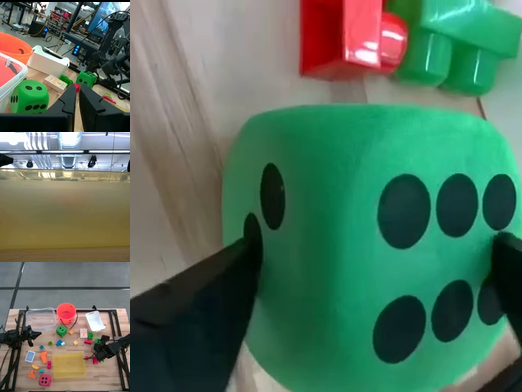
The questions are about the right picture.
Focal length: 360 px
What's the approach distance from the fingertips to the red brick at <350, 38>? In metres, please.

0.043 m

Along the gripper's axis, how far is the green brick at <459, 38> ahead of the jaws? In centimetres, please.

7.3 cm

